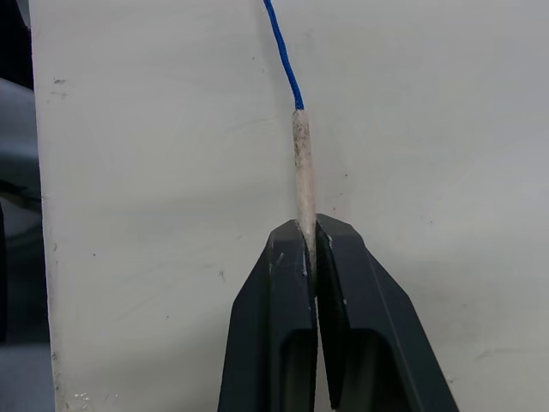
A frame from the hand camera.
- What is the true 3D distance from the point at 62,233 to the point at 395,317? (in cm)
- About 10.3 centimetres.
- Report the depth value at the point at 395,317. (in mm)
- About 62 millimetres.
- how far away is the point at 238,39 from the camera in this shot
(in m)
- About 0.137 metres.
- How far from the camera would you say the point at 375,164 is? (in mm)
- About 118 millimetres.
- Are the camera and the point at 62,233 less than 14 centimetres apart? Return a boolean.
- True
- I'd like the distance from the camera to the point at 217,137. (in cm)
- About 12.3 centimetres.
